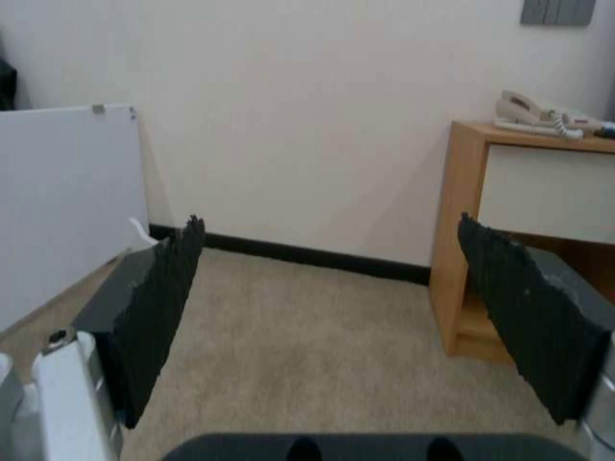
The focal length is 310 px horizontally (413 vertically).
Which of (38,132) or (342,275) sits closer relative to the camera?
(38,132)

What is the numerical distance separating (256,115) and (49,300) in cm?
74.3

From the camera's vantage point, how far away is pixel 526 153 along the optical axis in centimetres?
63.6

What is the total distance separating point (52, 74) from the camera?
120.1 cm

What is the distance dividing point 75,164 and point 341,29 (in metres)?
0.859

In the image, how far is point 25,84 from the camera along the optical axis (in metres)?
1.243

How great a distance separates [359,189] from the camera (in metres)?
1.049

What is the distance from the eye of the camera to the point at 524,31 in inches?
32.27

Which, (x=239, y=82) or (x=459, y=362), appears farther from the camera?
(x=239, y=82)

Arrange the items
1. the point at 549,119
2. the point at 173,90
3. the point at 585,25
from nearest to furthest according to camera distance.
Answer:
the point at 549,119
the point at 585,25
the point at 173,90

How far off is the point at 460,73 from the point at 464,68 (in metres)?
0.012

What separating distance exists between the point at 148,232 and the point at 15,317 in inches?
20.06

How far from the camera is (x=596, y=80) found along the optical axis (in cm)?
81.5

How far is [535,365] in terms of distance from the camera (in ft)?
0.280

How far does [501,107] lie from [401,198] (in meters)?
0.336

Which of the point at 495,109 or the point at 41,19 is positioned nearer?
the point at 495,109

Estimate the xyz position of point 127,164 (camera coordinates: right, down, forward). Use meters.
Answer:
(-0.660, -0.181, 1.131)

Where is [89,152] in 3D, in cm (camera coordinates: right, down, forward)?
(-69.0, -18.5, 97.5)

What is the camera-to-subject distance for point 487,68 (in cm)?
86.4

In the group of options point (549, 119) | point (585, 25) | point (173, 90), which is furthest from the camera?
point (173, 90)

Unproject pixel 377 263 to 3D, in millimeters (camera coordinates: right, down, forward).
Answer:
(248, 90, 1105)

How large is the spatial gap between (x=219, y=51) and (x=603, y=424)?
44.40 inches

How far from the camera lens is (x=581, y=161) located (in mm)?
618
